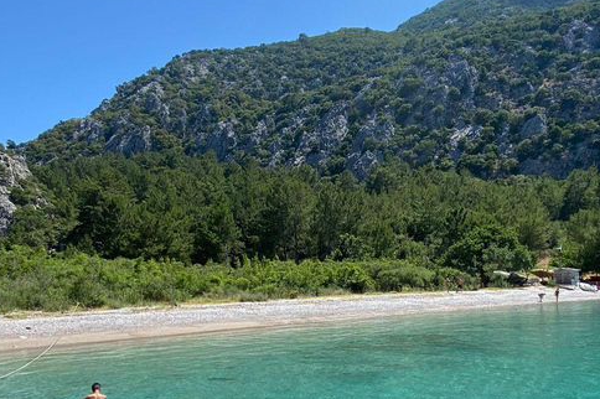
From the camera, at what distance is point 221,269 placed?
145 feet

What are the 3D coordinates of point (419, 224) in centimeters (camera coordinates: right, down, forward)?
(1565, 338, 6566)

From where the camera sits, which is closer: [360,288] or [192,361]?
[192,361]

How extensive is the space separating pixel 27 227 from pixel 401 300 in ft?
129

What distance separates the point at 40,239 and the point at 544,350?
4882 centimetres

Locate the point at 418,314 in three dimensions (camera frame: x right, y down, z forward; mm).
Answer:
(8603, 8351, 36214)

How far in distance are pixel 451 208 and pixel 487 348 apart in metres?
42.3

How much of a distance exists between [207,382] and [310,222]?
41.0m

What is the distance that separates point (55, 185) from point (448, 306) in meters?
55.9

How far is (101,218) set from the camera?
184 ft

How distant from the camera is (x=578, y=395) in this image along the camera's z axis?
14.5m

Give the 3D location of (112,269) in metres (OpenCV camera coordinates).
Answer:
(-13.21, 5.05, 37.48)

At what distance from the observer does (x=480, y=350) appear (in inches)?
865

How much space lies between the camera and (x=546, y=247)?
71478mm

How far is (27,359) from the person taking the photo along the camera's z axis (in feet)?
70.6

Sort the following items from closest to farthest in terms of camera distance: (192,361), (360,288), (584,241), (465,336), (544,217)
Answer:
(192,361)
(465,336)
(360,288)
(584,241)
(544,217)

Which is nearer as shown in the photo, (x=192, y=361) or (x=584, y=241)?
(x=192, y=361)

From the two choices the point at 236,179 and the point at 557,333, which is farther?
the point at 236,179

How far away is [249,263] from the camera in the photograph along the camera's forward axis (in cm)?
4551

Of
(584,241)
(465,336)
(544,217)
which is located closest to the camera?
(465,336)

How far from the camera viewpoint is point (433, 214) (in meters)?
65.5

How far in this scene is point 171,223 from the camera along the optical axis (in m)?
51.0

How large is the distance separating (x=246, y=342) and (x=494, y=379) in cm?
1255
